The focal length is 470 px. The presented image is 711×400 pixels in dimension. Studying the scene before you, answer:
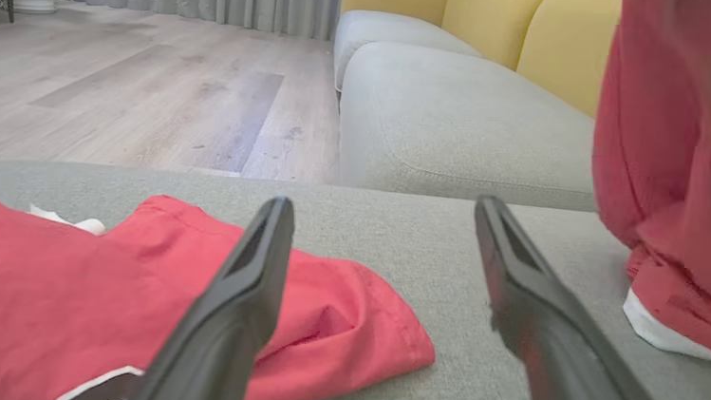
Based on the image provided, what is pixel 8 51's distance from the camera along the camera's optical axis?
1.949m

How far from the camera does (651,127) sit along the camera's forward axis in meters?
0.268

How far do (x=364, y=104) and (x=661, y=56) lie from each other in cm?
73.3

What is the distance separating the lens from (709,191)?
0.246 m

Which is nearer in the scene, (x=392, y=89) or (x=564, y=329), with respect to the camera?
(x=564, y=329)

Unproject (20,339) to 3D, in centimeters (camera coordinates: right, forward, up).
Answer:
(-12.5, 17.9, -5.2)

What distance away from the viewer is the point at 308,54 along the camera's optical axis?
9.491 ft

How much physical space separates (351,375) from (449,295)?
107 millimetres

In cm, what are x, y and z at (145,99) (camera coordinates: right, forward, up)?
(-75.1, 168.2, 36.2)

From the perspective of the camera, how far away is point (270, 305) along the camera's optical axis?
86 millimetres

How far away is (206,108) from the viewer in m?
1.688

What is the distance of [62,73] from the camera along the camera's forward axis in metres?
1.803

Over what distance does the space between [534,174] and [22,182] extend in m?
0.596

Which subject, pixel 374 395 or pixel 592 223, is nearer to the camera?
pixel 374 395

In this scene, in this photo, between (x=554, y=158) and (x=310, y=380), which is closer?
(x=310, y=380)

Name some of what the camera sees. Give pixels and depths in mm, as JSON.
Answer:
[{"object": "red jersey", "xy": [11, 287], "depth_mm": 190}, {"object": "garment", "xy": [685, 193], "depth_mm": 275}]

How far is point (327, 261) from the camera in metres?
0.287

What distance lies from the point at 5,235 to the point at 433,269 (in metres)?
0.243
